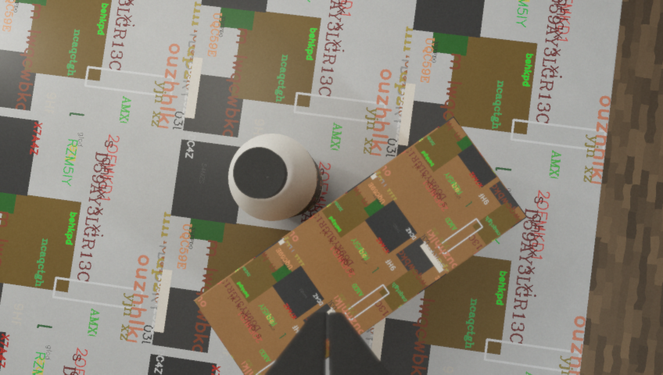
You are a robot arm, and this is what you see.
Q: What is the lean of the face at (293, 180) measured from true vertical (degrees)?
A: 30°.
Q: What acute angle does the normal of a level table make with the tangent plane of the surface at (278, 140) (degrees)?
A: 30°.
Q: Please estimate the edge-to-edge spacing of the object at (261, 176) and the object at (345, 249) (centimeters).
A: 0.8 centimeters.
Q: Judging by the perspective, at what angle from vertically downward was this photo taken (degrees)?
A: 3°.
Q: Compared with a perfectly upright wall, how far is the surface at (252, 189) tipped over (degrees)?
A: 90°.
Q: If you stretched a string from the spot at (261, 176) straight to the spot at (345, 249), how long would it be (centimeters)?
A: 6.5 centimeters.
